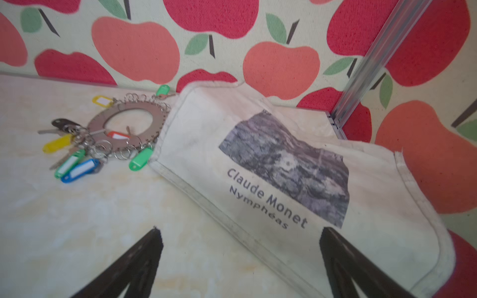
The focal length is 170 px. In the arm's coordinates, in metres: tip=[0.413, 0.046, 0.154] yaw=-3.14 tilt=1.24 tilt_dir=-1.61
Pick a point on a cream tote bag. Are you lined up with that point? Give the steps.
Cream tote bag: pixel (206, 134)
Where the gripper would land, going straight down: (224, 277)
Offset right in the picture ≈ -0.038 m
Offset up in the picture ≈ 0.139 m
Picture right, in the arm's axes = (cos(yaw), sin(yaw)) = (cos(-3.14), sin(-3.14)) = (-1.000, -0.002)
Picture up, in the arm's axes = (-sin(yaw), cos(yaw)) = (0.002, -1.000)
Move = offset right · picture right + offset up · picture up = -0.038 · (-1.000, -0.002) + 0.139 · (0.002, -1.000) = (0.038, -0.139) m
Target = tip + move = (0.413, 0.046) + (0.038, -0.139) = (0.451, -0.093) m
Length of the move = √(0.038² + (-0.139)²) = 0.144 m
Lined up (within 0.02 m)? 0.144 ≥ 0.02, so no
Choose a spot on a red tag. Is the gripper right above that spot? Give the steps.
Red tag: pixel (119, 135)
Where the gripper would land, going straight down: (224, 277)
Offset right in the picture ≈ -0.208 m
Offset up in the picture ≈ 0.196 m
Picture right, in the arm's axes = (cos(yaw), sin(yaw)) = (cos(-3.14), sin(-3.14)) = (-1.000, -0.002)
Picture up, in the arm's axes = (-sin(yaw), cos(yaw)) = (0.002, -1.000)
Move = offset right · picture right + offset up · picture up = -0.208 · (-1.000, -0.002) + 0.196 · (0.002, -1.000) = (0.208, -0.196) m
Target = tip + move = (0.413, 0.046) + (0.208, -0.196) = (0.621, -0.150) m
Length of the move = √(0.208² + (-0.196)²) = 0.286 m
Lined up (within 0.02 m)? 0.286 ≥ 0.02, so no
